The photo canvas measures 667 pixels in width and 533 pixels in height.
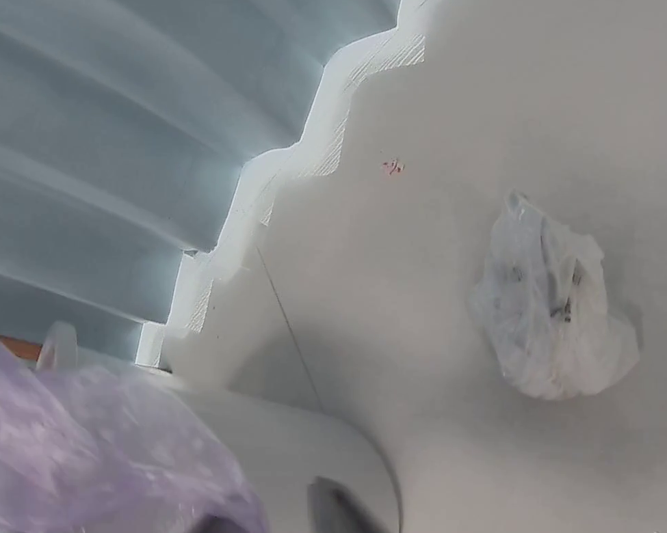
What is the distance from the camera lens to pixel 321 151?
0.508 meters

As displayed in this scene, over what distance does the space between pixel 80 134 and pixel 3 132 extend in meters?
0.103

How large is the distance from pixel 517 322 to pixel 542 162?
0.150 metres

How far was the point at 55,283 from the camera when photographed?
46.5 cm

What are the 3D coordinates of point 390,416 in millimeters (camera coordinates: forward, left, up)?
(280, -50, -123)

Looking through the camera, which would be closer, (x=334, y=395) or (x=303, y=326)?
(x=334, y=395)

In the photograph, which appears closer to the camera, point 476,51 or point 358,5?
point 476,51

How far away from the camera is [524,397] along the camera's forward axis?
0.718 feet

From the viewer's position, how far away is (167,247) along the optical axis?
1.987 feet

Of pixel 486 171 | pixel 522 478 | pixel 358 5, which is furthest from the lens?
pixel 358 5

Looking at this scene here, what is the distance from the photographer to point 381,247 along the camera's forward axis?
36.2 cm

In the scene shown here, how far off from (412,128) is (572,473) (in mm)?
354

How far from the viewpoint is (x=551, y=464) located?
0.187 metres

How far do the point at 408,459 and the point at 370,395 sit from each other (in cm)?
6.7

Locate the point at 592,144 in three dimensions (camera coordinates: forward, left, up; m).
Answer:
(0.245, -0.204, 0.099)

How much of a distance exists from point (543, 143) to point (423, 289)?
6.35 inches

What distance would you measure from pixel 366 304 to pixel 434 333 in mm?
81

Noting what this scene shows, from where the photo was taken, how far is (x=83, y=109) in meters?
0.386

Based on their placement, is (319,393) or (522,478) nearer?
(522,478)

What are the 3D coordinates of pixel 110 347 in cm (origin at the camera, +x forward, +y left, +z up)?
(63.5, 46.2, -16.1)

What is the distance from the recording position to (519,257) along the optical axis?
0.597 ft

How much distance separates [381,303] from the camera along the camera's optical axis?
0.336 metres

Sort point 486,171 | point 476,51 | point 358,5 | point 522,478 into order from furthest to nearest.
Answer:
1. point 358,5
2. point 476,51
3. point 486,171
4. point 522,478
